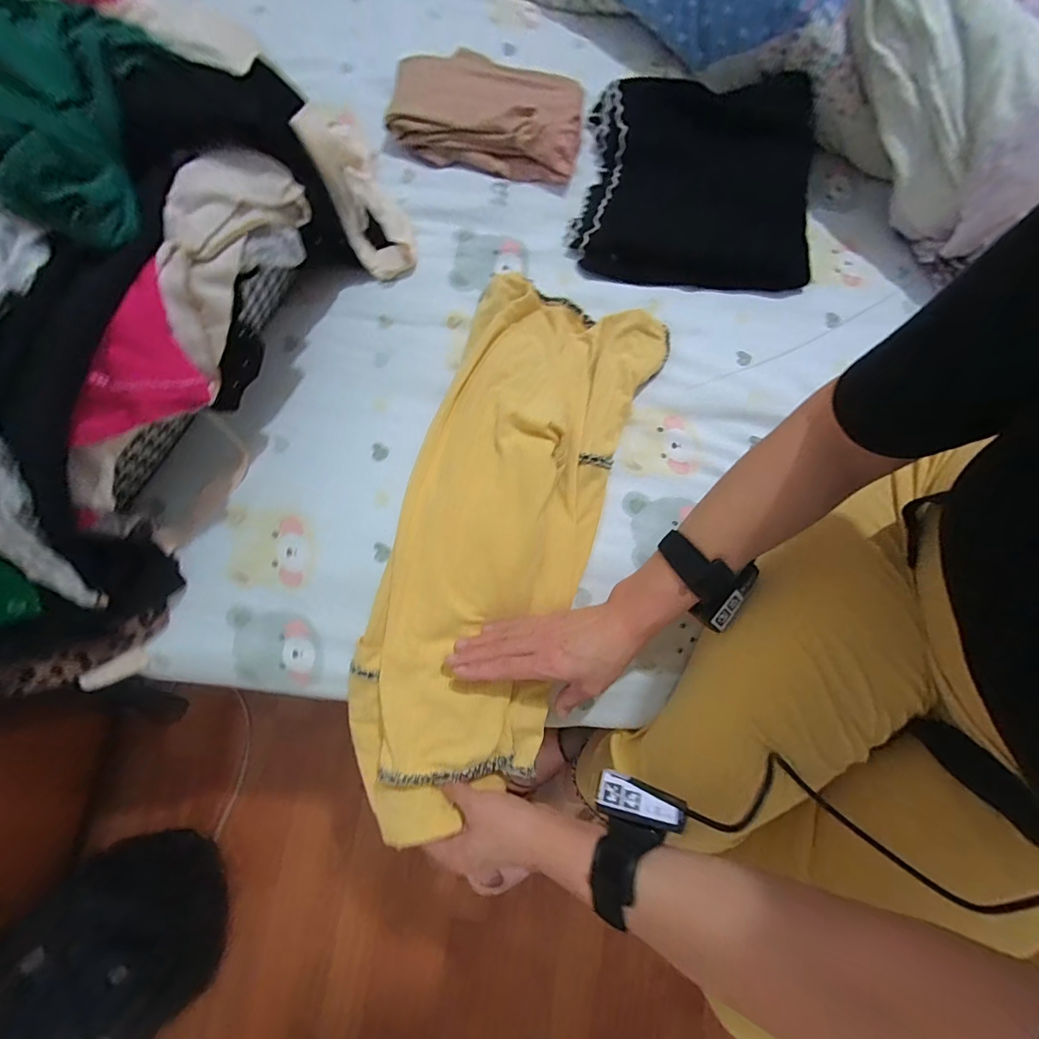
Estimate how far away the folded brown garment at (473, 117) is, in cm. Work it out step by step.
Endpoints: (392, 92), (581, 142)
True span ~ 24.9 cm
Span in pixels = sqrt((581 - 392)**2 + (142 - 92)**2) = 196 px
Focal length ~ 440 px
Depth = focal length * true span / span in pixels = 440 * 24.9 / 196 = 55.9 cm
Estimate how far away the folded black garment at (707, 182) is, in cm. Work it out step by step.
Endpoints: (569, 246), (808, 246)
True span ~ 29.6 cm
Span in pixels = 808 - 569 = 239 px
Depth = focal length * true span / span in pixels = 440 * 29.6 / 239 = 54.5 cm
